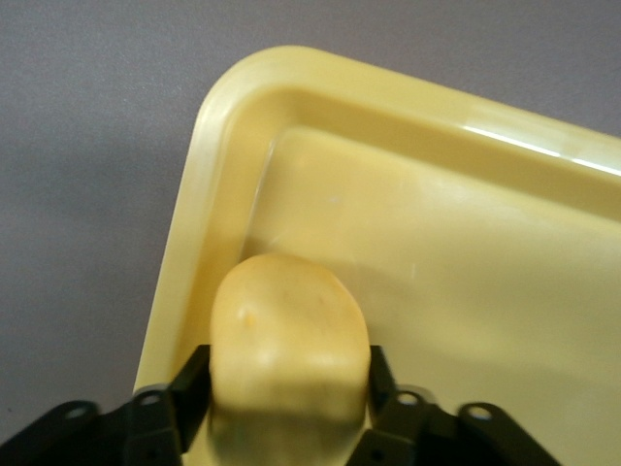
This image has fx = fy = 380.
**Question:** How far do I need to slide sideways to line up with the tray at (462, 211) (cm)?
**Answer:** It comes to 7.8 cm to the right.

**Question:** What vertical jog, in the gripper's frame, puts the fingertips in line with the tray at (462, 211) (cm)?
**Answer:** Move 7.3 cm up.

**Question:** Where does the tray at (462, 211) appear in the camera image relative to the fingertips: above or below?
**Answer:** In the camera image, the tray at (462, 211) is above the fingertips.

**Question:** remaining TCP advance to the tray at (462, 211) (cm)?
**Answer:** Approximately 1.4 cm.

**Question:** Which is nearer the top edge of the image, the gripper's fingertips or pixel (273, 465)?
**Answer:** The gripper's fingertips are nearer the top of the image than pixel (273, 465).

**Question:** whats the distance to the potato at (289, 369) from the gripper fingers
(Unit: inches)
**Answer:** That's about 1.6 in.

